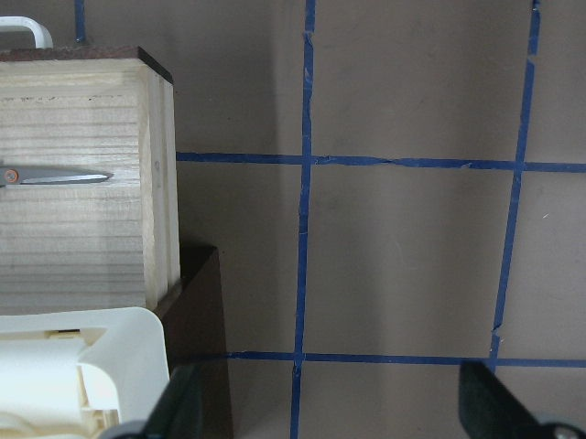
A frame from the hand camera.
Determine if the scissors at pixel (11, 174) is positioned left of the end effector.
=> yes
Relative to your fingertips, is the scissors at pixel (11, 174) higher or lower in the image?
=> higher
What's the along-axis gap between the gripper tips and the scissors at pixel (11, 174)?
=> 0.208 m
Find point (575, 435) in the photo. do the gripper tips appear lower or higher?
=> higher
